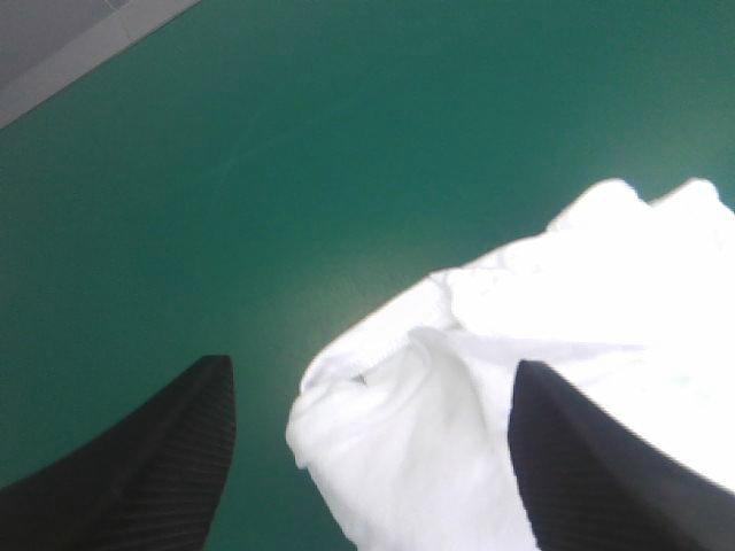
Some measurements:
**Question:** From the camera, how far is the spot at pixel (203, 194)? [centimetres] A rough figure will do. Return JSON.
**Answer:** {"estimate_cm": 36}

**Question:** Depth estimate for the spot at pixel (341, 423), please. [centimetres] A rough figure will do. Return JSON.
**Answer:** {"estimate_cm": 25}

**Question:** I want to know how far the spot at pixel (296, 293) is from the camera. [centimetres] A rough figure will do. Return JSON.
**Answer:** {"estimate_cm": 30}

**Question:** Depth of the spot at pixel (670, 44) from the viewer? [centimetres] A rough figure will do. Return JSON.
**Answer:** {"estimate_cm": 29}

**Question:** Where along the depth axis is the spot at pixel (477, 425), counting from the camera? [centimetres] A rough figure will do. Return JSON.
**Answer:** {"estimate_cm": 23}

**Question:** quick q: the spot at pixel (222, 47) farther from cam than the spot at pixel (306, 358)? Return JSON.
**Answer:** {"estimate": true}

